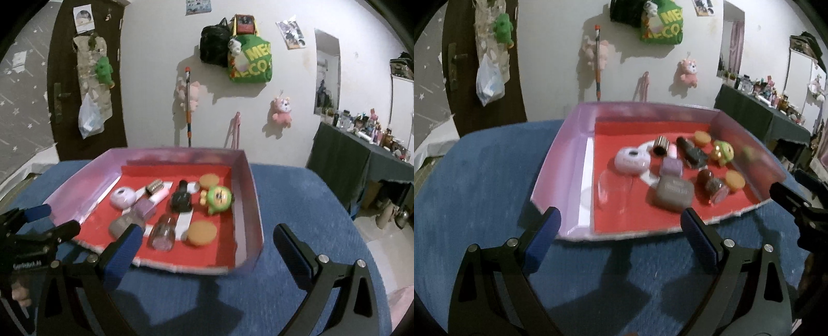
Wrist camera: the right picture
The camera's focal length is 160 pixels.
the lilac round case located at (631, 160) width across - 5.0 centimeters
range to the purple box located at (567, 158) - 21.3 centimeters
farther from lens, the grey bottle located at (675, 192) or the lilac round case located at (631, 160) - the lilac round case
range the purple box located at (567, 158) to the grey bottle located at (675, 192) - 14.9 centimeters
